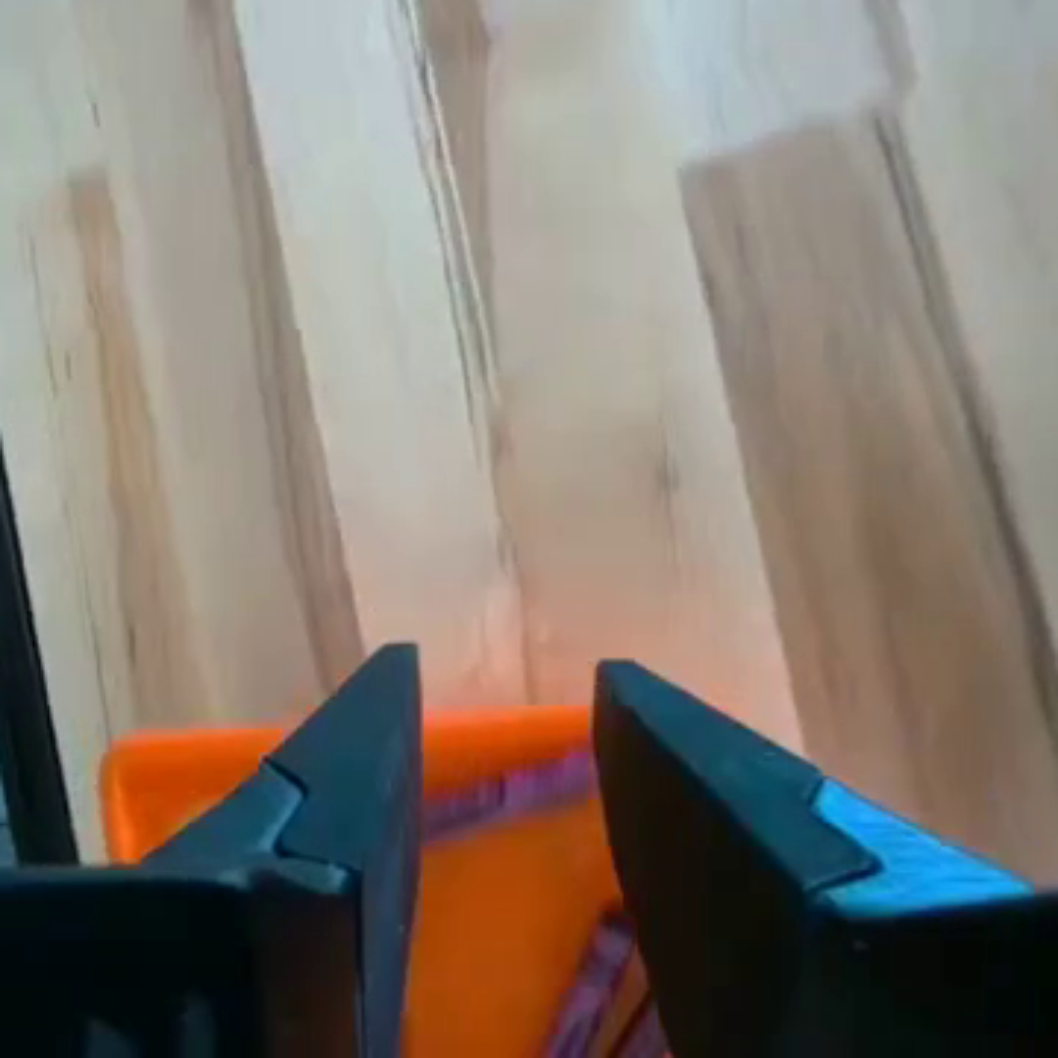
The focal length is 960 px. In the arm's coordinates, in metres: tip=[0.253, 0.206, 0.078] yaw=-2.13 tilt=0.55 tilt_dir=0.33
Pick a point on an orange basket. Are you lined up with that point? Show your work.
Orange basket: pixel (518, 886)
Going straight down, the gripper lands at: (684, 614)
Error right in the picture ≈ -0.034 m
Error up in the picture ≈ -0.059 m
Picture right, in the arm's axes = (cos(yaw), sin(yaw)) = (cos(-2.13), sin(-2.13)) = (-0.531, -0.848)
Picture up, in the arm's axes = (-sin(yaw), cos(yaw)) = (0.848, -0.531)
Move = error right × picture right + error up × picture up = -0.034 × (-0.531, -0.848) + (-0.059) × (0.848, -0.531) = (-0.032, 0.060) m
New position = tip + move = (0.253, 0.206) + (-0.032, 0.060) = (0.221, 0.266) m
Length of the move = √((-0.032)² + 0.060²) = 0.068 m
Lined up (within 0.02 m)? 0.068 ≥ 0.02, so no
